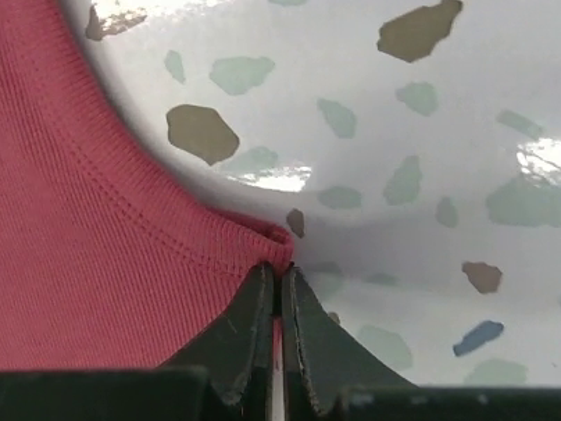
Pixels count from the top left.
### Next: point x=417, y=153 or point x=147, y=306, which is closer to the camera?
Point x=417, y=153.

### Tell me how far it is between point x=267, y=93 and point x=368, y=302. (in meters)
0.065m.

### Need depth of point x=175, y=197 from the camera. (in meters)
0.156m.

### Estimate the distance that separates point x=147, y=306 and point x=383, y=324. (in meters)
0.074m.

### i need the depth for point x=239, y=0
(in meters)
0.132m.

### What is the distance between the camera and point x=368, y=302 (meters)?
0.157m.

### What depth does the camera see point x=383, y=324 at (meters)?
0.158m.

